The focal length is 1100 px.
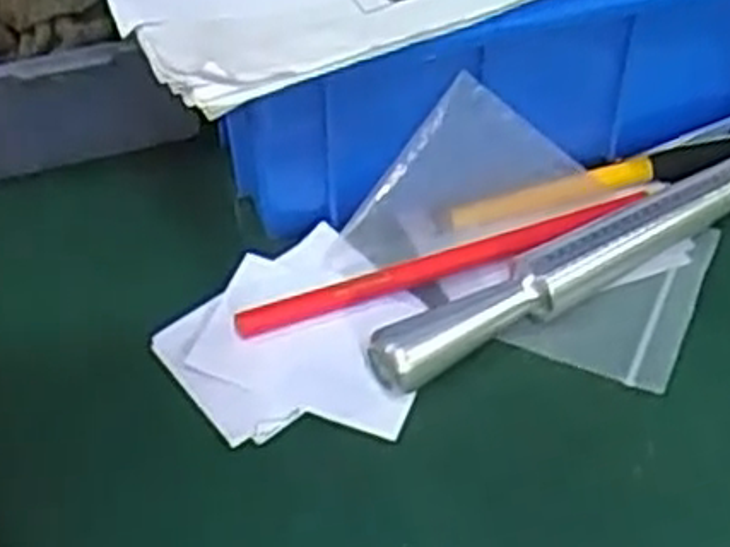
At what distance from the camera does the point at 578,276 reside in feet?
1.20

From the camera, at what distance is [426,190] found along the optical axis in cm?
38.5

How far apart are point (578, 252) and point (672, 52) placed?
0.260ft

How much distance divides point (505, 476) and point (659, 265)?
101 millimetres

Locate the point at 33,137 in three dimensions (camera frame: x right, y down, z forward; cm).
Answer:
(-12.5, -5.1, 41.7)

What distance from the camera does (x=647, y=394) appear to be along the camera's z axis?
35.2 centimetres

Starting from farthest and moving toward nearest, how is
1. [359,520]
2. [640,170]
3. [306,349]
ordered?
1. [640,170]
2. [306,349]
3. [359,520]

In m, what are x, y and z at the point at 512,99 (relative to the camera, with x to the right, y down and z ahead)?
(0.050, -0.059, 0.377)

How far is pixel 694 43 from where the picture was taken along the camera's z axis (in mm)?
382

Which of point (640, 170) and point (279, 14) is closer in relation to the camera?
point (279, 14)

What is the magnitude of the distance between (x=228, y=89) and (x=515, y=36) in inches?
3.78

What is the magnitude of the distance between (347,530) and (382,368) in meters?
0.05

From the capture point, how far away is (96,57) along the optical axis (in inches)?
15.38

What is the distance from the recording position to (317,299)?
0.37m

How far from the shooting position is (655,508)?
32.5 centimetres

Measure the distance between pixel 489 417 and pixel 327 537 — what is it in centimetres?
6.7

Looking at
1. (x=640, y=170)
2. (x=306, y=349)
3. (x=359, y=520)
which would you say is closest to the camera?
(x=359, y=520)

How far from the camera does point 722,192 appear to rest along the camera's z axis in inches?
15.45

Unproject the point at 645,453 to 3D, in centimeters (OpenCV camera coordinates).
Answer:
(8.6, 5.5, 33.8)

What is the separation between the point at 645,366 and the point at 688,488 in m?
0.04

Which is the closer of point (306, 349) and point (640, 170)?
point (306, 349)

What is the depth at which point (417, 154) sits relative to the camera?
1.223ft

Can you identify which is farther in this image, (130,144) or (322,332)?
(130,144)
